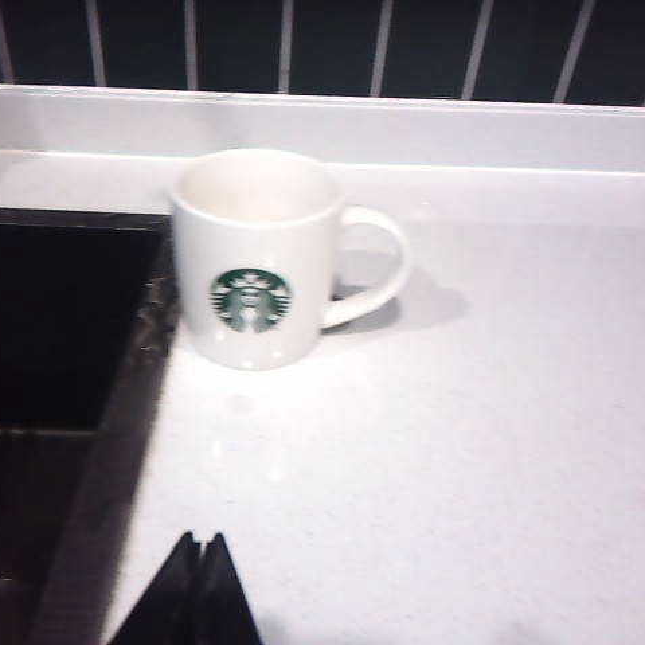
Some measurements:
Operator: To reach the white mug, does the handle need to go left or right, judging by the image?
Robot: Left.
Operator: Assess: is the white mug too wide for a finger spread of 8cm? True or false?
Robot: True.
